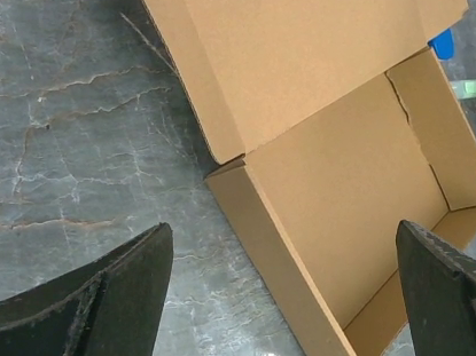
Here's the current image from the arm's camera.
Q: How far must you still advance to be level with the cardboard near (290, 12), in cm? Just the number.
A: 21.2
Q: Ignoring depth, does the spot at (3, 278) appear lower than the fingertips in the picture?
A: yes
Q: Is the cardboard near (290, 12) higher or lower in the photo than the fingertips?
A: higher
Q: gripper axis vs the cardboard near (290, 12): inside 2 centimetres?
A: no
